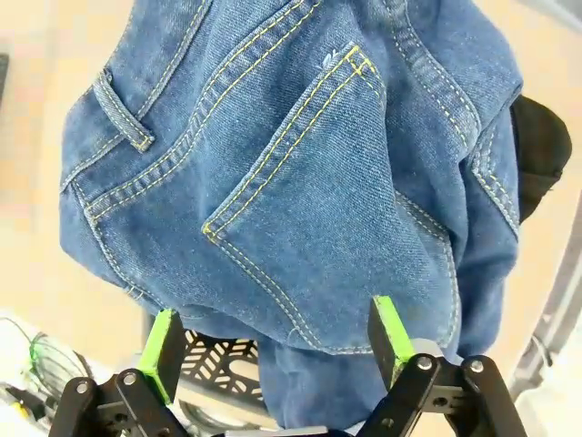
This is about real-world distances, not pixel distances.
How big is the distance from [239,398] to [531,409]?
5.190 ft

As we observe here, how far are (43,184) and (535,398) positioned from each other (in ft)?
6.110

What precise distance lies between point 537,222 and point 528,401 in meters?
1.443

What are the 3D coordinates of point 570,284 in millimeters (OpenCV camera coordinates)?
(1301, 270, 1124)

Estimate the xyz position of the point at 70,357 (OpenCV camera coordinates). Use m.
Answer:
(-0.539, 0.320, 0.637)

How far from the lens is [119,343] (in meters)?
0.414

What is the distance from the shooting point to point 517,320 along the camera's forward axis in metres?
0.318

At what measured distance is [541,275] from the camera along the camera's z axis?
0.302 meters

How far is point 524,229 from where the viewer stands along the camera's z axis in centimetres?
29.6

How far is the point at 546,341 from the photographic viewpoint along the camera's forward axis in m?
1.179

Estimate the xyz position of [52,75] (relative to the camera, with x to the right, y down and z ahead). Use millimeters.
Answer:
(-334, -211, 341)

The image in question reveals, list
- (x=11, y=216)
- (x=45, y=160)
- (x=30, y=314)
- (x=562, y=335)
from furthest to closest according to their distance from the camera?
(x=562, y=335) → (x=30, y=314) → (x=11, y=216) → (x=45, y=160)

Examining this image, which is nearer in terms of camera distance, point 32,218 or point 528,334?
point 528,334

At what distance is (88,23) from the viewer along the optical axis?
0.317m

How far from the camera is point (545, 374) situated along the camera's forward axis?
1.101 metres

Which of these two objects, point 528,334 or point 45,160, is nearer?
point 528,334

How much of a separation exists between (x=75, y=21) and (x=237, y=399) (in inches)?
19.62

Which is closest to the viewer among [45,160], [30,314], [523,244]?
[523,244]

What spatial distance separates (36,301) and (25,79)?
36.3 cm

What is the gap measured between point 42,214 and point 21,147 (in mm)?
114

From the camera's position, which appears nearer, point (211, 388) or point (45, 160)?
point (211, 388)

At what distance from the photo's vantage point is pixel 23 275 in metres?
0.427

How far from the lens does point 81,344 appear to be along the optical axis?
1.419 feet
